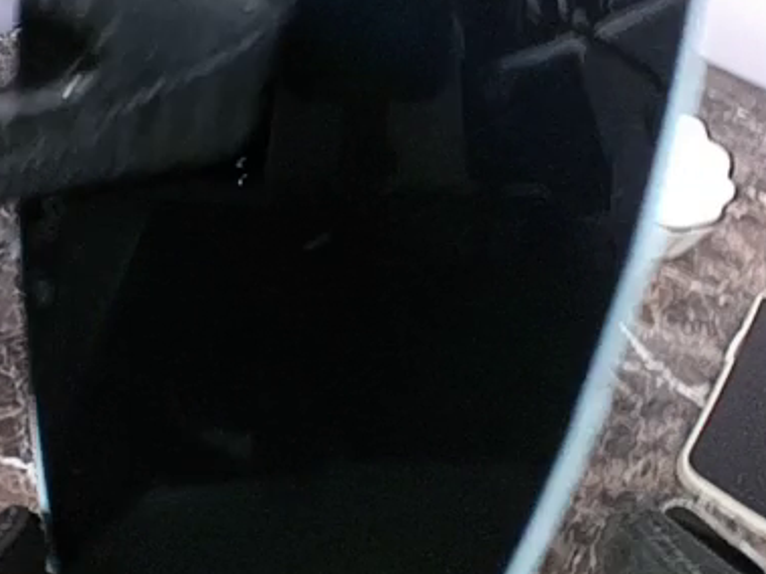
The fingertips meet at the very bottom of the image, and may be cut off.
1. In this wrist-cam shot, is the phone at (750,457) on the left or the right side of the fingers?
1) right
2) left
1
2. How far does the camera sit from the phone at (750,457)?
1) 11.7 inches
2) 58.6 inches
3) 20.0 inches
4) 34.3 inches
1
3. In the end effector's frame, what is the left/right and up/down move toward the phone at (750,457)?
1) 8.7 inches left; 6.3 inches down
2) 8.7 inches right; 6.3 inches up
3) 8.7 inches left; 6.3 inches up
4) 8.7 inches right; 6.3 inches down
4
